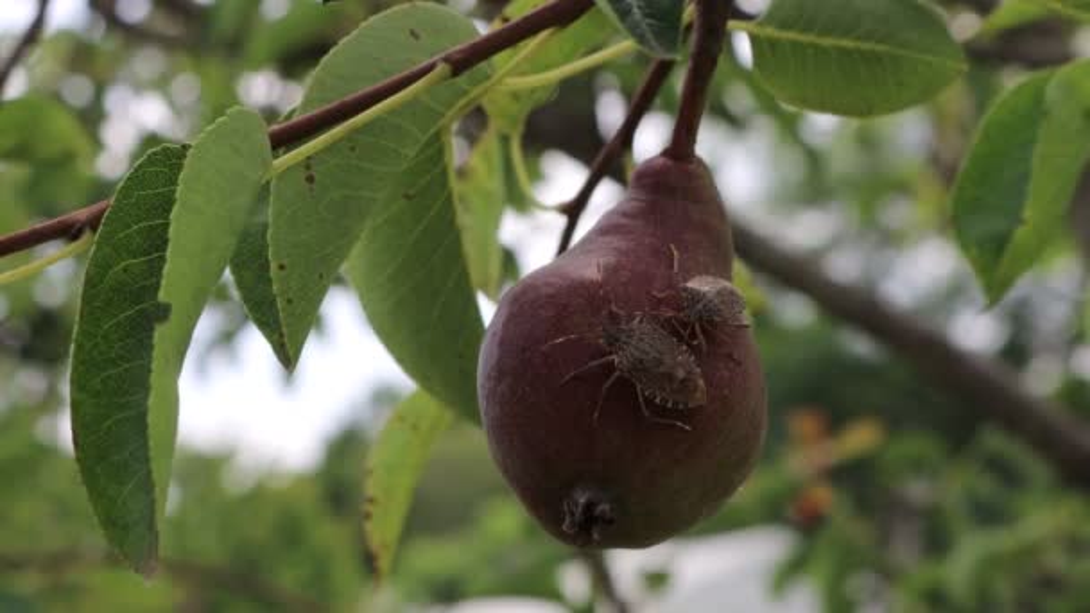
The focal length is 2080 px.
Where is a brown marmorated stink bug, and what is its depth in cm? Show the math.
Location: (646, 364)
Edge pixels: (567, 336), (705, 402)
Size in pixels = √((705 - 567)² + (402 - 336)²) = 153 px
Actual size ≈ 2.0 cm
Depth = focal length · actual size / size in pixels = 2080 · 2.0 / 153 = 27.2 cm
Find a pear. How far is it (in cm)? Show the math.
Location: (624, 371)
Edge pixels: (592, 547), (667, 160)
Size in pixels = √((667 - 592)² + (547 - 160)²) = 394 px
Actual size ≈ 5.2 cm
Depth = focal length · actual size / size in pixels = 2080 · 5.2 / 394 = 27.5 cm
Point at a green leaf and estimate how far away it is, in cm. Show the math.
Location: (155, 318)
Edge pixels: (112, 543), (230, 113)
Size in pixels = √((230 - 112)² + (543 - 113)²) = 446 px
Actual size ≈ 5.7 cm
Depth = focal length · actual size / size in pixels = 2080 · 5.7 / 446 = 26.6 cm
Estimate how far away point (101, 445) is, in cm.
26.3
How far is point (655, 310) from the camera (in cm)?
27.8
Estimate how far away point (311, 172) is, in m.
0.287
